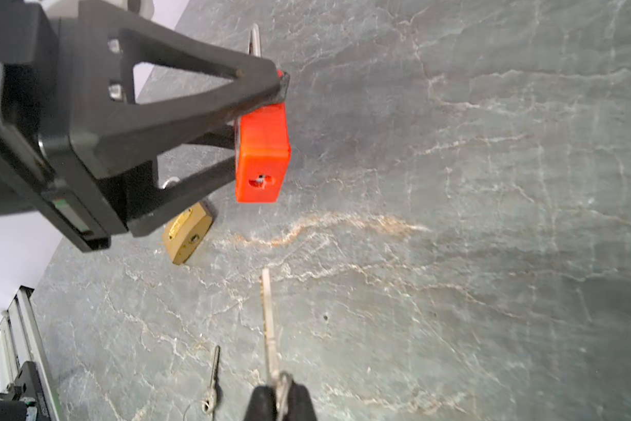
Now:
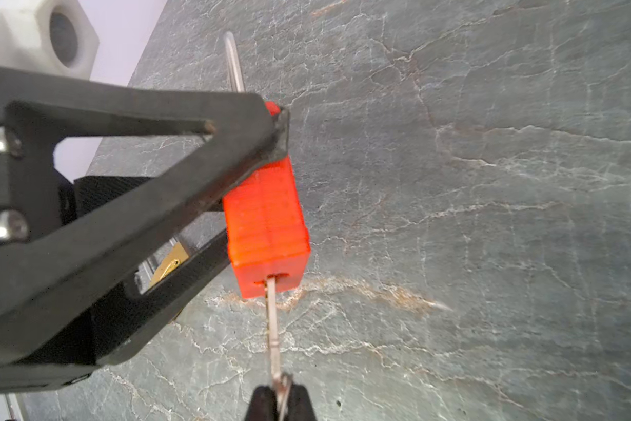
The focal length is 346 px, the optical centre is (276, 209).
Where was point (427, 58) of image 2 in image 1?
[426, 20]
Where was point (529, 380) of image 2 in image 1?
[493, 282]
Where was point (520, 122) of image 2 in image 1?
[503, 68]
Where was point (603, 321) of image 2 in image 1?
[560, 227]
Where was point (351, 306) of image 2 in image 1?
[342, 236]
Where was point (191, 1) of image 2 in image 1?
out of view
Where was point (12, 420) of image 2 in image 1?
[31, 361]
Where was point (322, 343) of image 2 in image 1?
[315, 269]
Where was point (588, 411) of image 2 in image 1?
[541, 302]
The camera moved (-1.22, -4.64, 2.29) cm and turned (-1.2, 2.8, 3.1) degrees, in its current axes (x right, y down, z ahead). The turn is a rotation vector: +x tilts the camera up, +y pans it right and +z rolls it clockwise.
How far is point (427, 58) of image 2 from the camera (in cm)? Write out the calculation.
In image 1: (426, 20)
Lens distortion: small, but non-square pixels can throw off triangulation
Depth ≈ 24.2 cm
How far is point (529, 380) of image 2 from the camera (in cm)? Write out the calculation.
In image 1: (493, 282)
Lens distortion: small, but non-square pixels can throw off triangulation
Depth ≈ 15.3 cm
